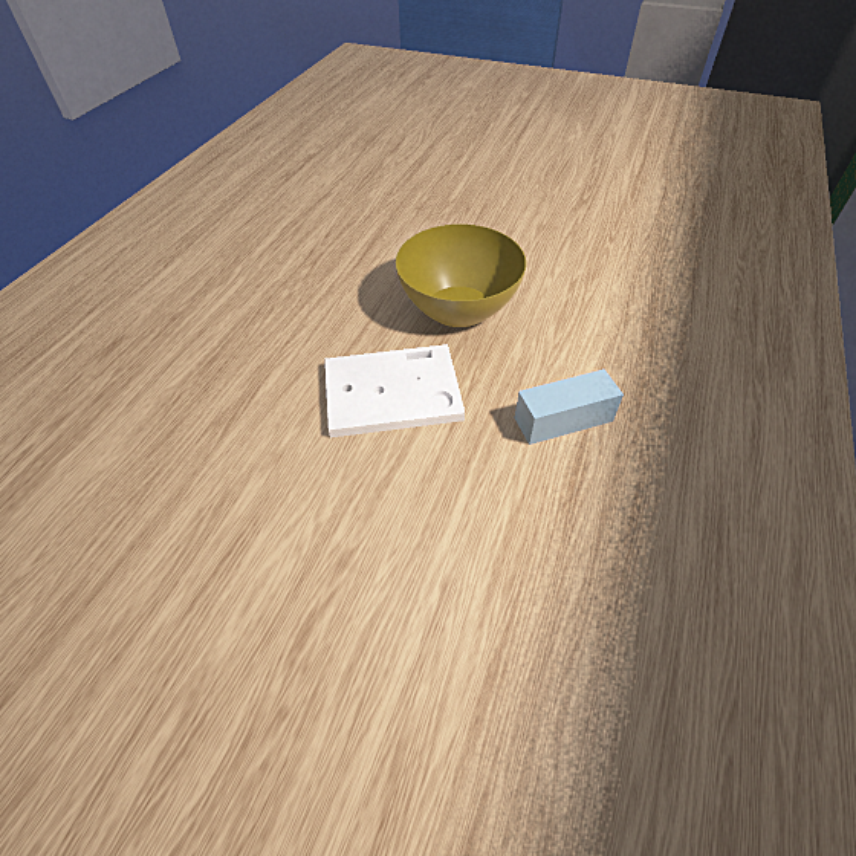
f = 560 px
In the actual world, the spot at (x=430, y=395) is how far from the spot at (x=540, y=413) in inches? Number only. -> 4
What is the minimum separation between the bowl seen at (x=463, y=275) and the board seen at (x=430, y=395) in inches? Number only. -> 1
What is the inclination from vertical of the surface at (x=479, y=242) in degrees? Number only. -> 19
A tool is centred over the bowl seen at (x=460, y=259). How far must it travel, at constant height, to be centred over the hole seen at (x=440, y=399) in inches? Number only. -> 6
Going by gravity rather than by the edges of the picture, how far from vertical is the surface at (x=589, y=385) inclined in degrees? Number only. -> 90
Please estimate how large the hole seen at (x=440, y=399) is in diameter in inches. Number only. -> 1
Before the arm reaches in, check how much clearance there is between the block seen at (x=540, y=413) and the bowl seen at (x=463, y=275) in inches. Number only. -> 4
